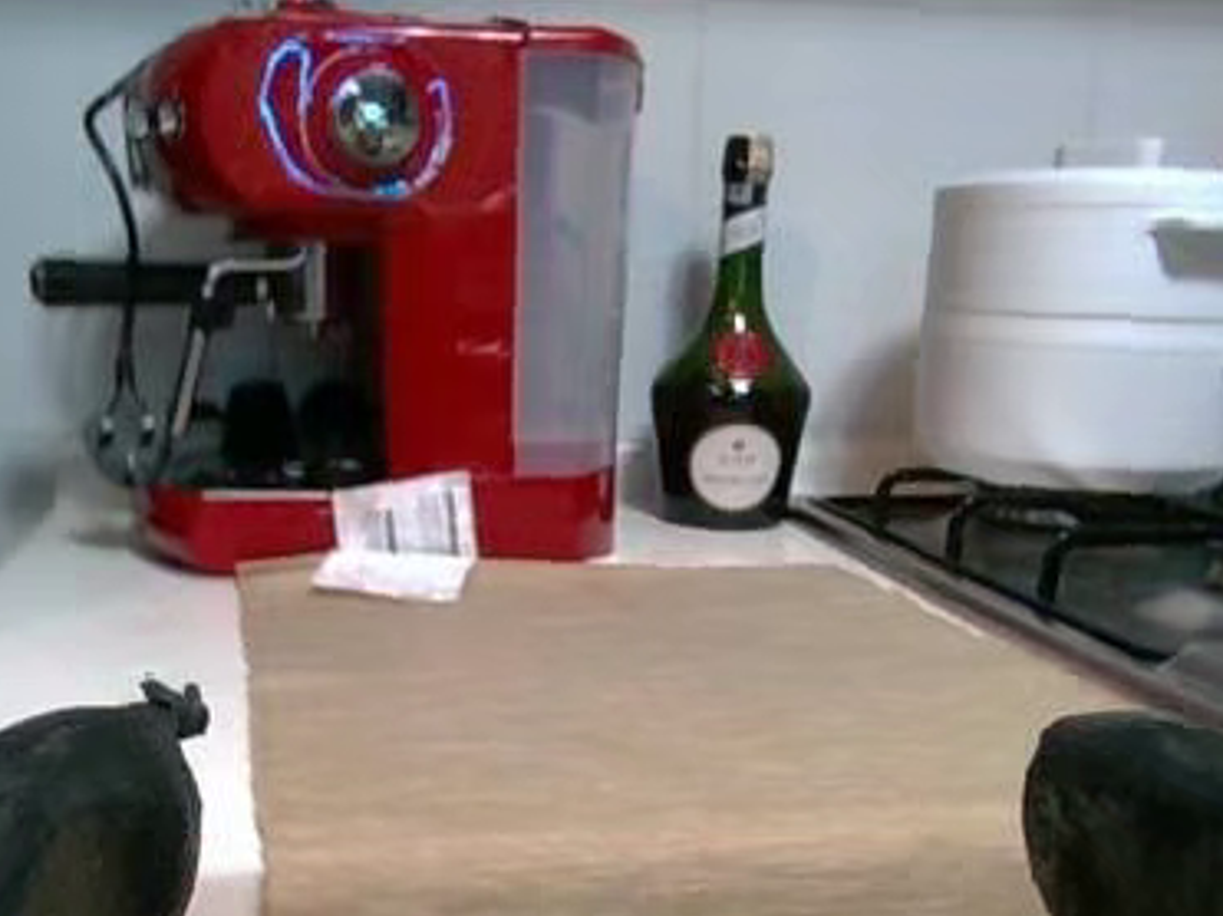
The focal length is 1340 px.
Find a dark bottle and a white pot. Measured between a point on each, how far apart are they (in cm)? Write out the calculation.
Dark bottle: at (726, 291), depth ≈ 82.7 cm
White pot: at (1089, 291), depth ≈ 70.7 cm
Gap across the image ≈ 17.5 cm
Depth gap = 82.7 - 70.7 = 12.0 cm
Distance = √(gap across the image² + depth gap²) = √(17.5² + 12.0²) = 21.2 cm
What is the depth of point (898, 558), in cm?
72.9
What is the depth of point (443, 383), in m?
0.686
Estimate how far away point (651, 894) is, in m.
0.375
